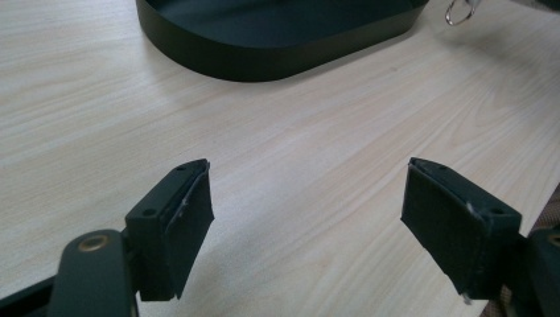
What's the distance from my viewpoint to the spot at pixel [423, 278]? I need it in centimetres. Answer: 15.2 cm.
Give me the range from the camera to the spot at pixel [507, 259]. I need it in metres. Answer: 0.066 m.
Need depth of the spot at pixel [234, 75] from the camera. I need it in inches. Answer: 7.6 in.
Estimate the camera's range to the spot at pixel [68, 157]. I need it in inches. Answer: 5.7 in.
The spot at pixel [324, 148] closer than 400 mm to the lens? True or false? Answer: True.
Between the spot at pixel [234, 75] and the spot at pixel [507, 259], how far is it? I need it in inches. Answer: 6.7 in.
